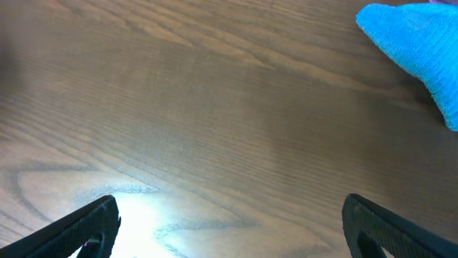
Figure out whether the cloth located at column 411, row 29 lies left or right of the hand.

right

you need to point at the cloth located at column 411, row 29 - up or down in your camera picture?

up

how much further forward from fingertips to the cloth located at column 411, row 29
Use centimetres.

roughly 21.0cm

